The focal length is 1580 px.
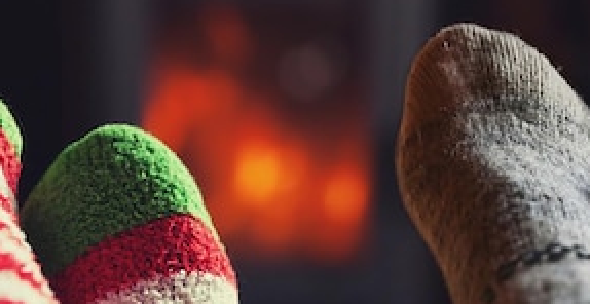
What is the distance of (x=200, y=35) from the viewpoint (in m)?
1.77

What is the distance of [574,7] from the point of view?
1.82 m

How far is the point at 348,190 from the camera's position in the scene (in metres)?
1.80

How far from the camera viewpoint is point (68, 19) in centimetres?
177

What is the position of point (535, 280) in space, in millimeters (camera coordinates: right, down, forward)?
(122, 65, 805)

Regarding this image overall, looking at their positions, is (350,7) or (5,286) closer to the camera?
(5,286)

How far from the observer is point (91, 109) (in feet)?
5.76

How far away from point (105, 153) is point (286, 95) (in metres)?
0.86

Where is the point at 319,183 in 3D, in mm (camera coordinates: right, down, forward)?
(28, 36, 1805)

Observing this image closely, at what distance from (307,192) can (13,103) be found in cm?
35

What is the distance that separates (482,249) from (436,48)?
0.25 meters

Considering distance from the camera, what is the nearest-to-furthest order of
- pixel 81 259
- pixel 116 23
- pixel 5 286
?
pixel 5 286 → pixel 81 259 → pixel 116 23

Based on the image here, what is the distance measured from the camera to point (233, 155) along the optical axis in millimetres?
1792

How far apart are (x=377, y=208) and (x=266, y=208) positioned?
0.13 metres

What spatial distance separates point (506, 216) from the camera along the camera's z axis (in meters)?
0.92

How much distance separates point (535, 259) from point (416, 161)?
0.74ft

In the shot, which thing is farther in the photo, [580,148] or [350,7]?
[350,7]

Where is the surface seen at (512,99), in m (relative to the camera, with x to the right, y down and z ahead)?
(0.15, -0.04, 1.08)

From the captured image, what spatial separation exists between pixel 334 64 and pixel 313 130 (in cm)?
8

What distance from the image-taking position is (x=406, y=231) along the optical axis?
1.81 metres

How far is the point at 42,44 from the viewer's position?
1.79 meters

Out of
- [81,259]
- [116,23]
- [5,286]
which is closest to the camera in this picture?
[5,286]

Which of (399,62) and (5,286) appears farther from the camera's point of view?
(399,62)
